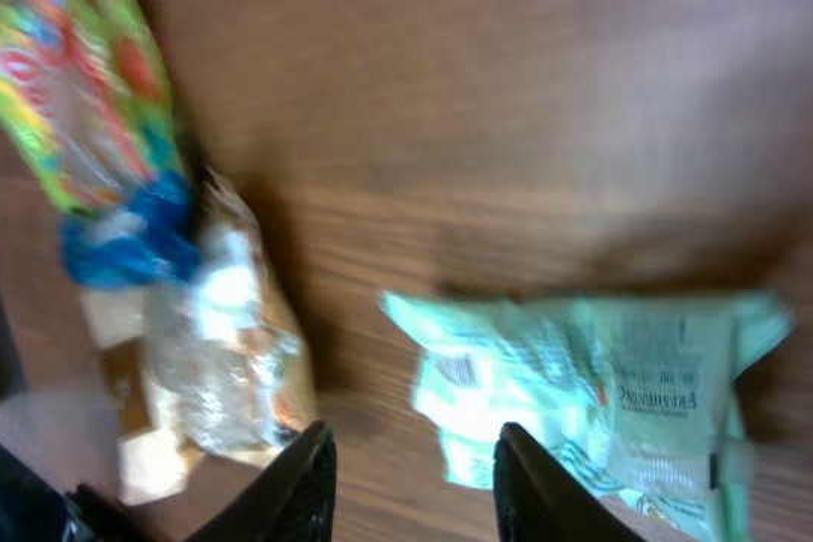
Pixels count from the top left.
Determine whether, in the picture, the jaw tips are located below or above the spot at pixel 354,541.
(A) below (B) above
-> B
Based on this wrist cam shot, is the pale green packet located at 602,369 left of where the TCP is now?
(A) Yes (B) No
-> B
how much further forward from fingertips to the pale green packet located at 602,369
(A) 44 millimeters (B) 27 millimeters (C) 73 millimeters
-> A
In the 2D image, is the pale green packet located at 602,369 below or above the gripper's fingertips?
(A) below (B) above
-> B
